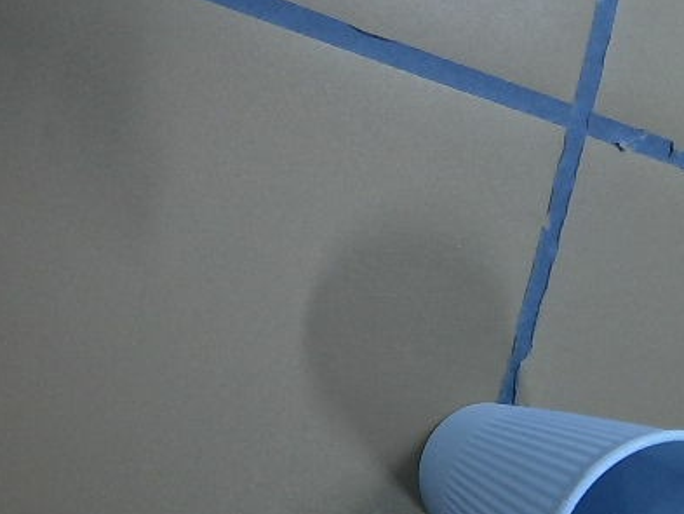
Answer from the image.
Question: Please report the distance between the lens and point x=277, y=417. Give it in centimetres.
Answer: 30.1 cm

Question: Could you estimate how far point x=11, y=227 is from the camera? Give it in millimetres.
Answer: 269 mm

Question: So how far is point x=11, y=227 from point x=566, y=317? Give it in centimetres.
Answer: 22.0 cm

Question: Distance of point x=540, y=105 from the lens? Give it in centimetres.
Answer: 33.4 cm

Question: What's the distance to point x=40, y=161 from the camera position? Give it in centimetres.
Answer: 27.2 cm

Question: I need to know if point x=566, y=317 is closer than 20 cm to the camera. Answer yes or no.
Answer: no

